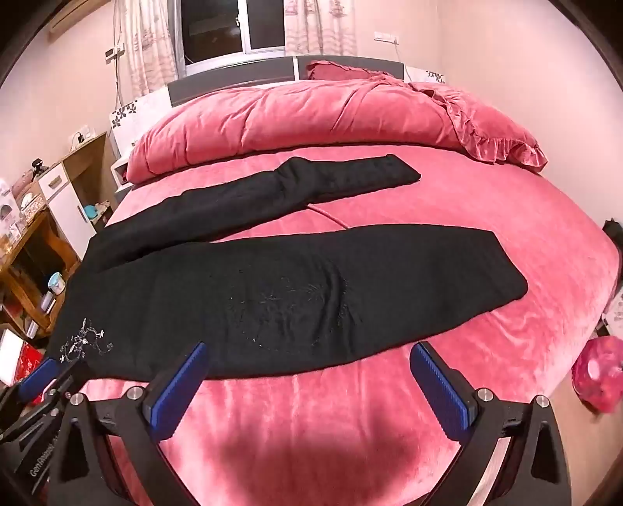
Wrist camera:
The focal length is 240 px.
3D distance between the spot at (271, 467) and the spot at (410, 419): 13.6 centimetres
depth reading for the spot at (410, 419): 18.2 centimetres
straight-line distance the spot at (303, 430) to the spot at (122, 369): 23.0 centimetres
camera range to the spot at (122, 369): 21.1 centimetres
real distance the spot at (282, 314) to the spot at (397, 438): 17.9 centimetres
nearer the camera, the spot at (282, 314) or the spot at (271, 467): the spot at (271, 467)
camera-to-spot at (303, 430) distance: 18.6 centimetres
distant one of the spot at (397, 438), the spot at (315, 380): the spot at (315, 380)
